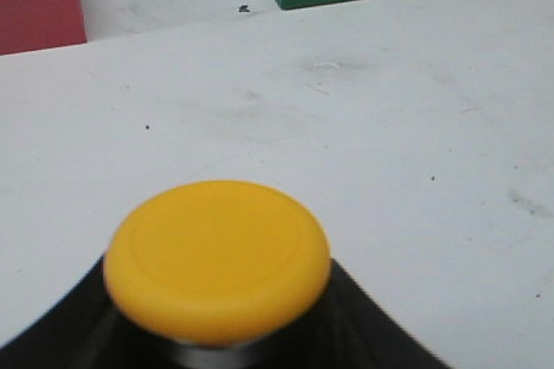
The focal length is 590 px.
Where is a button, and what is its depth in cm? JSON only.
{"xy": [218, 261], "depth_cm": 9.7}
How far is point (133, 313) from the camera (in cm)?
9.3
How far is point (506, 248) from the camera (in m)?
0.194
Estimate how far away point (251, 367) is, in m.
0.097
